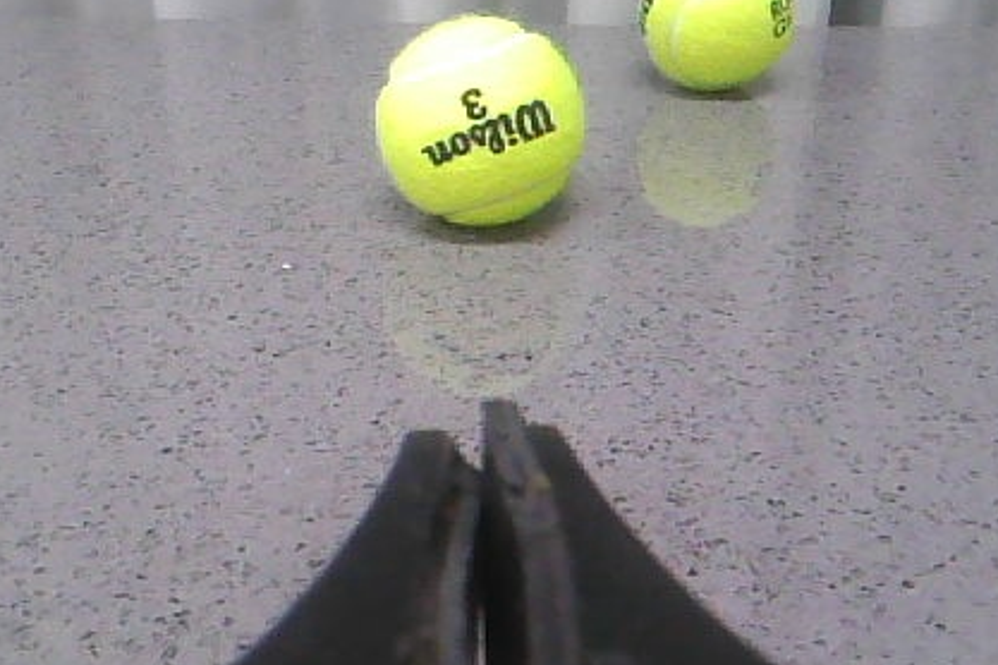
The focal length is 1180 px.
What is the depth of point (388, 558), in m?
0.088
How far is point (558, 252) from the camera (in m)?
0.363
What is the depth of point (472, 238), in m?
0.373
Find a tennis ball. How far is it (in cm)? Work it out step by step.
Location: (716, 3)
Opposite edges: (639, 22), (791, 0)
Apparent size = sqrt((791 - 639)^2 + (22 - 0)^2) = 154 px
True size ≈ 6.1 cm
Distance = focal length * true size / apparent size = 1180 * 6.1 / 154 = 46.7 cm
